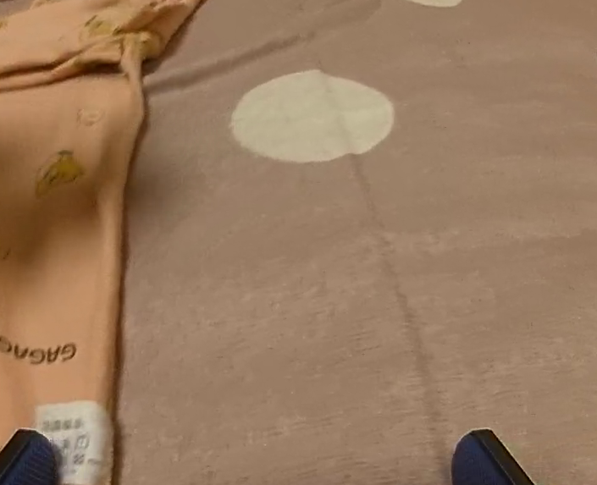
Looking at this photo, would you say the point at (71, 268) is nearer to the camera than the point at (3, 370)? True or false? False
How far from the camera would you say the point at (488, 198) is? About 16.9 cm from the camera.
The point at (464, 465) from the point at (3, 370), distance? Around 12.1 cm, point to point.
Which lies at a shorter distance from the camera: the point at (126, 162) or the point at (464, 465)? The point at (464, 465) is closer to the camera.
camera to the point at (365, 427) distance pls Estimated at 11.5 cm.
